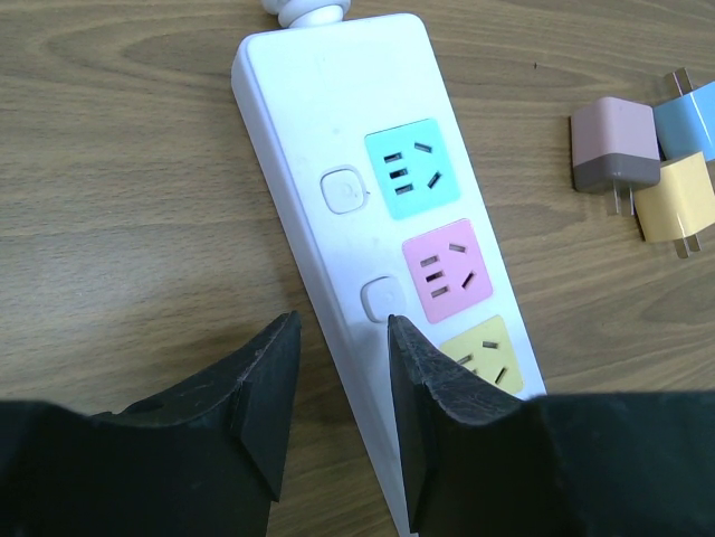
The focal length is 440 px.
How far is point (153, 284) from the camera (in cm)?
15.8
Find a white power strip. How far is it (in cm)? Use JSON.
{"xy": [346, 109], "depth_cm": 15.9}
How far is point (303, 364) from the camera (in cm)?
17.7
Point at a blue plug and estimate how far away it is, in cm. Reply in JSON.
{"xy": [684, 118], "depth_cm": 25.6}
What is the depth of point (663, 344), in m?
0.266
